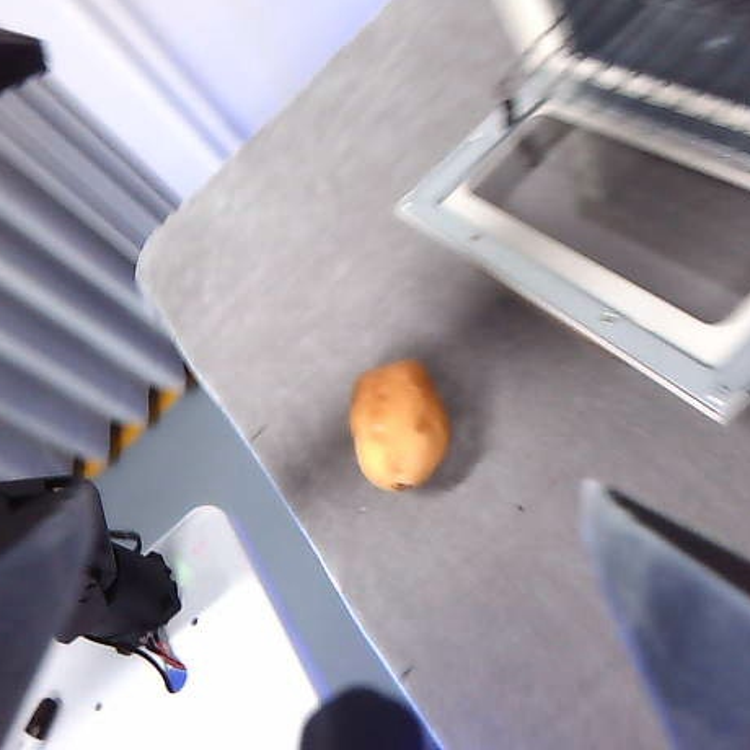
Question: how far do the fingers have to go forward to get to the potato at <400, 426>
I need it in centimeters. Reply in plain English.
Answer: About 29.4 cm, forward only.

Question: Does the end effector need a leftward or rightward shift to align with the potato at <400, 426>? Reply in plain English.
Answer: Confirmed: right.

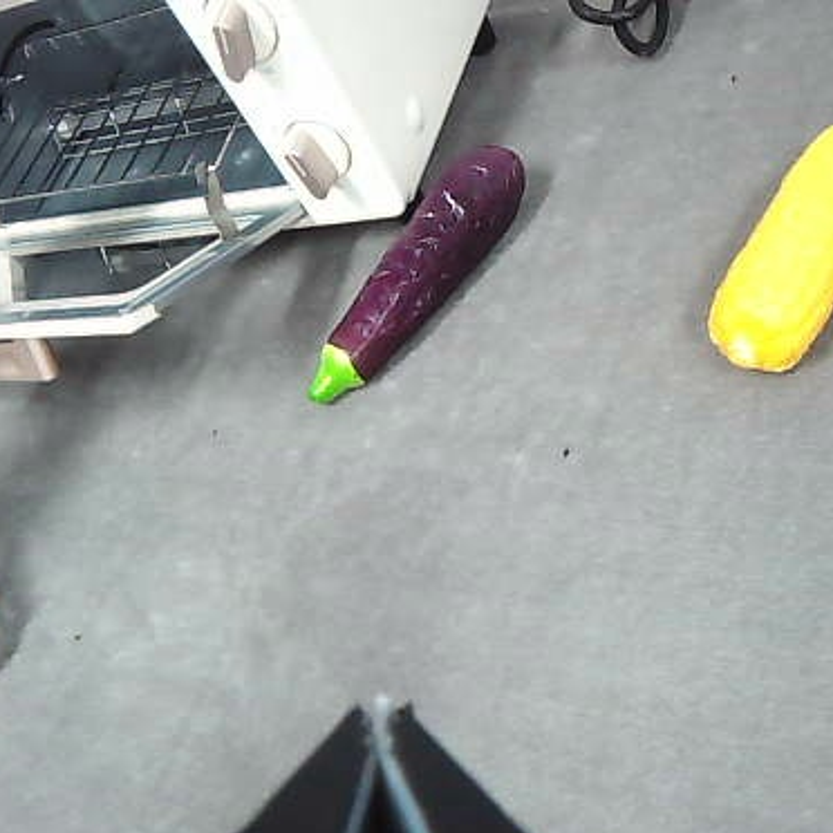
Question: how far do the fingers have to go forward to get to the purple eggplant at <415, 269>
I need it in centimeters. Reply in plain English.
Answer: About 42.4 cm, forward only.

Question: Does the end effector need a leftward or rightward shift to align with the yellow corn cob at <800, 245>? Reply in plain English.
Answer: Confirmed: right.

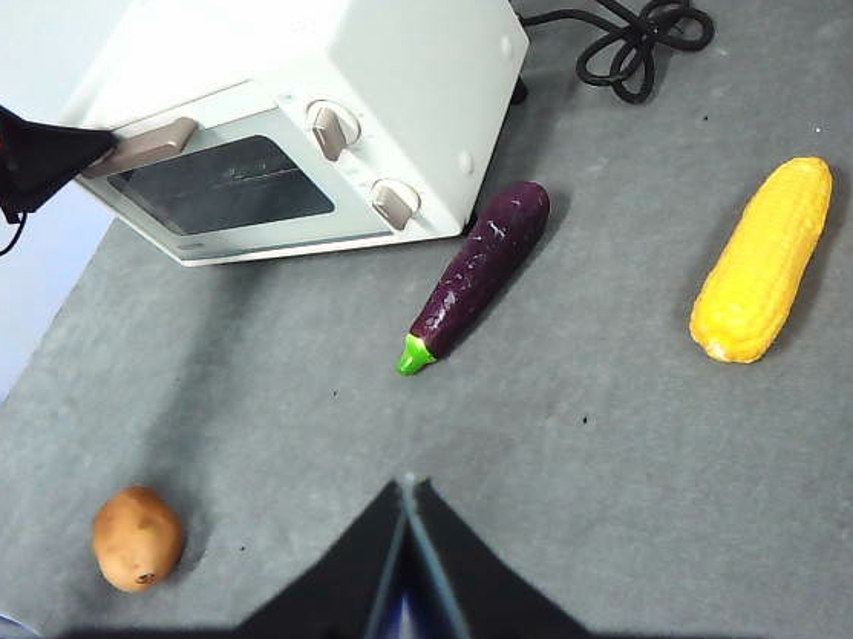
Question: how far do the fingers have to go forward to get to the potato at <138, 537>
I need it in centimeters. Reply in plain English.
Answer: About 31.9 cm, forward only.

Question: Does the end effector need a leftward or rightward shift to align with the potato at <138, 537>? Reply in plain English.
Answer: Confirmed: left.

